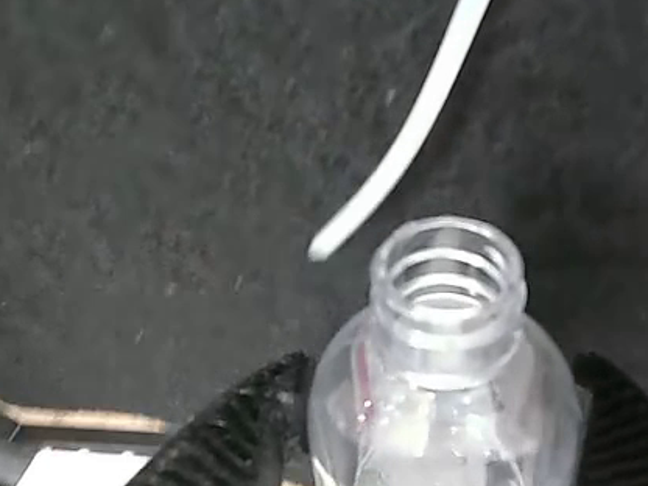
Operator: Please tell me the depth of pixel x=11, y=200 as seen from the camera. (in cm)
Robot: About 14.3 cm from the camera.
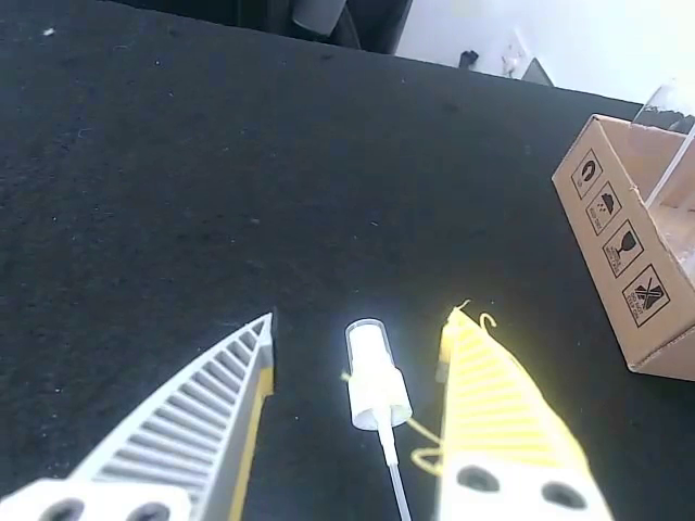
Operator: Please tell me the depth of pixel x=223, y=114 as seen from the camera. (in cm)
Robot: About 32.6 cm from the camera.
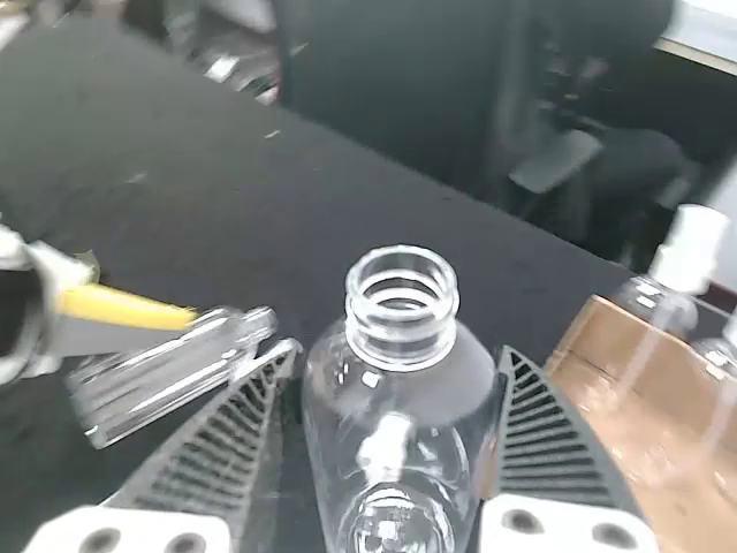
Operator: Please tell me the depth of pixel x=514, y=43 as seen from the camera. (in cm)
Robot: About 63.9 cm from the camera.
